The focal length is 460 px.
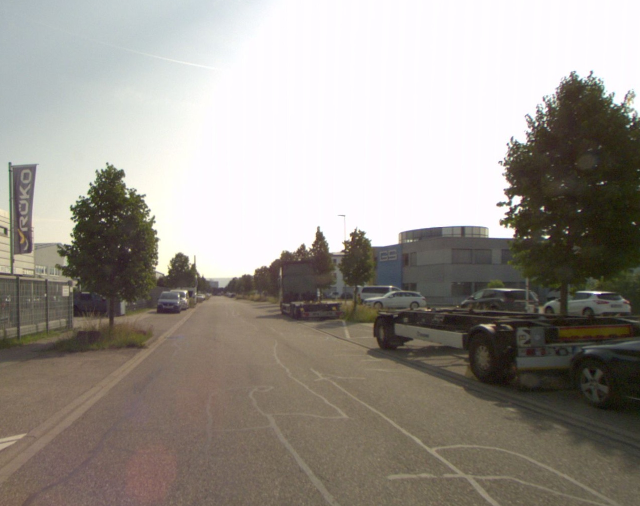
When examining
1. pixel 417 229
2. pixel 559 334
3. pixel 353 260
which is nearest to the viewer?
pixel 559 334

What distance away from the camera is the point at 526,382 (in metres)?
7.91

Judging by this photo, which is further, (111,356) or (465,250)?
(465,250)

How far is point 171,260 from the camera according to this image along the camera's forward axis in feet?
146

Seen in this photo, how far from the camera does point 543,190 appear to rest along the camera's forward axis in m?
11.7

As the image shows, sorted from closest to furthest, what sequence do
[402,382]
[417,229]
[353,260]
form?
[402,382] → [353,260] → [417,229]

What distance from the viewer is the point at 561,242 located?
11.4m

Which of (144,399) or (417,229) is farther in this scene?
(417,229)

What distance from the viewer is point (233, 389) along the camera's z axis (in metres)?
7.90

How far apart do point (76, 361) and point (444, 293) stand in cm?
4406

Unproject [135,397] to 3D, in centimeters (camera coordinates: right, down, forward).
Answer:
(-312, 244, 710)

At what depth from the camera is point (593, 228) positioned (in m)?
11.9

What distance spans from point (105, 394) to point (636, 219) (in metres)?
10.7

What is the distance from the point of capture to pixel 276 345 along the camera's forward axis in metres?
14.8

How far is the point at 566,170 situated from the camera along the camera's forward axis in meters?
11.4

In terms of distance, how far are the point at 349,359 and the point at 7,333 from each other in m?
10.0

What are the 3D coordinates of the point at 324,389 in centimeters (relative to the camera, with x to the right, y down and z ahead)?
(1, 243, 825)

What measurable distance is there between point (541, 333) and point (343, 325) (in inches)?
609

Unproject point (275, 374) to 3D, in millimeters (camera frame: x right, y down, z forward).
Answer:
(-993, 2565, 9580)

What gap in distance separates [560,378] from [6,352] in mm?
12545

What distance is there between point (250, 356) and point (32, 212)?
344 inches

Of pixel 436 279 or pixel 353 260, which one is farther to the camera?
pixel 436 279

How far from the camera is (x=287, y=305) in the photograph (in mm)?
31364
